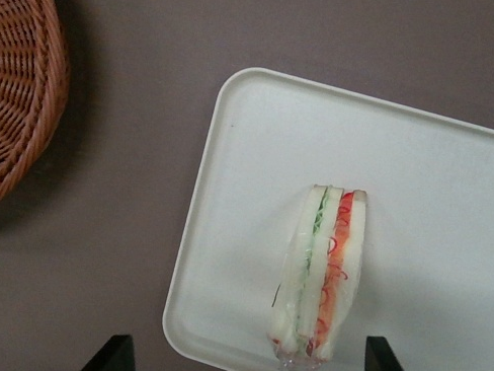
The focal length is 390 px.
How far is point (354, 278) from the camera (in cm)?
29.0
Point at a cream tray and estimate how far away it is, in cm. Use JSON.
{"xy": [463, 220], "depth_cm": 33.0}
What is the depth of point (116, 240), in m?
0.369
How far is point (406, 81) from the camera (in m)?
0.325
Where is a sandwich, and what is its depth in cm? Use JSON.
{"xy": [323, 274], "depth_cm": 28.6}
